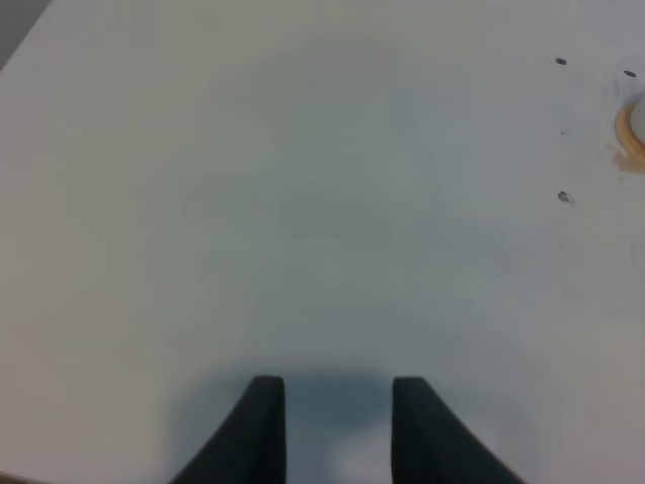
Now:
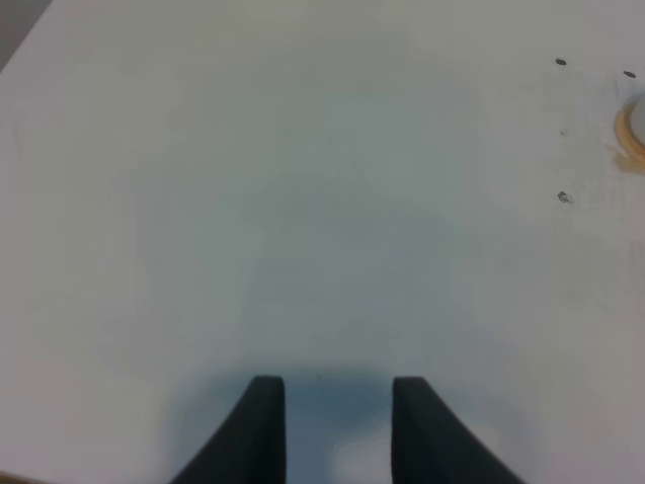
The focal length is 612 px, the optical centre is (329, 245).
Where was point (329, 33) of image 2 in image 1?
[330, 34]
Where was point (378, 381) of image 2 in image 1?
[378, 380]
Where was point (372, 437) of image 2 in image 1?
[372, 437]
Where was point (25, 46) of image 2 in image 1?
[27, 47]
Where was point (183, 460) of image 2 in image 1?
[184, 459]
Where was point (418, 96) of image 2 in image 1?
[418, 97]
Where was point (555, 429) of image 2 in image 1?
[555, 429]
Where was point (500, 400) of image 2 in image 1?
[500, 399]
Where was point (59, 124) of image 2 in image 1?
[60, 125]
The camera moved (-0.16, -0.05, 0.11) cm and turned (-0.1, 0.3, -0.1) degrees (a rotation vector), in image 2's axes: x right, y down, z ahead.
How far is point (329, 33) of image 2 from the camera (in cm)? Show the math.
In image 1: (330, 34)
Lens distortion: small
Corrected for the turn = (330, 34) rotated by (0.1, -0.3, 0.1) degrees = (327, 33)
Parallax in x = 327 - 329 = -2 px, too small to triangulate
Estimated depth ~ 49.3 cm
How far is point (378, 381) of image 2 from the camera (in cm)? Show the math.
In image 1: (378, 380)
Lens distortion: small
Corrected for the turn = (378, 380) rotated by (0.1, -0.3, 0.1) degrees = (375, 379)
Parallax in x = 375 - 378 = -3 px, too small to triangulate
Estimated depth ~ 33.7 cm
